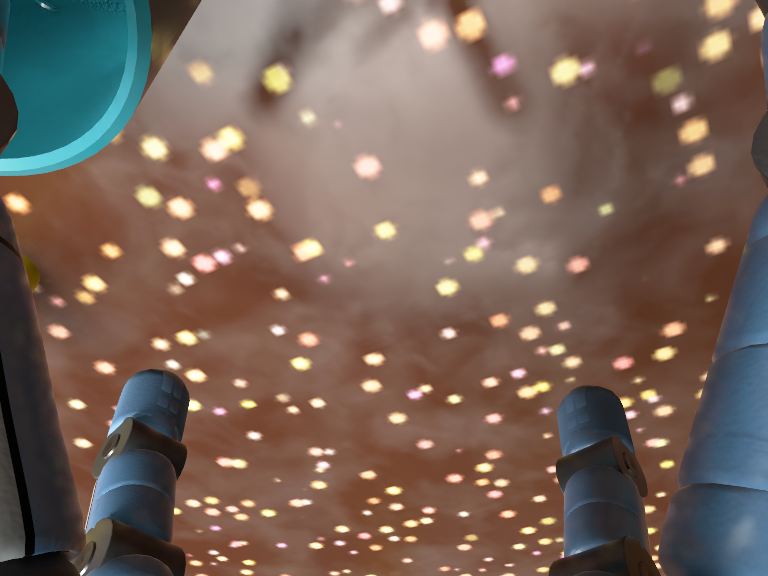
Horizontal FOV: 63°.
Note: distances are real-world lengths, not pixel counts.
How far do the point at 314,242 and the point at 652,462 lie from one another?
24.2 cm

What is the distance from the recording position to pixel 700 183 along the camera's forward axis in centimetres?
23.6

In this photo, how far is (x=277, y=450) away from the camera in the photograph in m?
0.362

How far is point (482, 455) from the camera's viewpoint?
361 mm

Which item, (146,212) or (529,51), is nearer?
(529,51)

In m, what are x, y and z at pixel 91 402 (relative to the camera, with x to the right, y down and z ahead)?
(-0.155, 0.061, 0.334)

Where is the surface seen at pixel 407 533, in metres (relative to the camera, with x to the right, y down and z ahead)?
(0.016, 0.166, 0.426)

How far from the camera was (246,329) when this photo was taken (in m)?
0.294

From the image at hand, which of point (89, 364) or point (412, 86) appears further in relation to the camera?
point (89, 364)

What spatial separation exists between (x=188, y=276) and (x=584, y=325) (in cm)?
17.8

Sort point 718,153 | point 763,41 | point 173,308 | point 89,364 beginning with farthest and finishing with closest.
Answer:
point 89,364
point 173,308
point 718,153
point 763,41

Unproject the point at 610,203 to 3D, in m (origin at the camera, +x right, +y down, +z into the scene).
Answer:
(0.087, -0.033, 0.242)

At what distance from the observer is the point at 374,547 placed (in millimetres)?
441

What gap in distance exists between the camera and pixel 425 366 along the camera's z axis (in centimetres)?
30.9

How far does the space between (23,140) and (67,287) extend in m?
0.162

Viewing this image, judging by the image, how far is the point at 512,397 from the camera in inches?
12.78

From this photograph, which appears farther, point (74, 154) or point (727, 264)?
point (727, 264)

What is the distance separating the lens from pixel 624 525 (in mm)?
135

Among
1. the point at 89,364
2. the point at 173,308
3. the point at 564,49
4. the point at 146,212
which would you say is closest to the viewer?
the point at 564,49

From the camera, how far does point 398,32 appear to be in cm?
20.0

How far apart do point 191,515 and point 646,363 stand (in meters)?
0.299

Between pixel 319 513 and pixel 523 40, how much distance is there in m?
0.320

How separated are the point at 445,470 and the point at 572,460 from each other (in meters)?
0.223
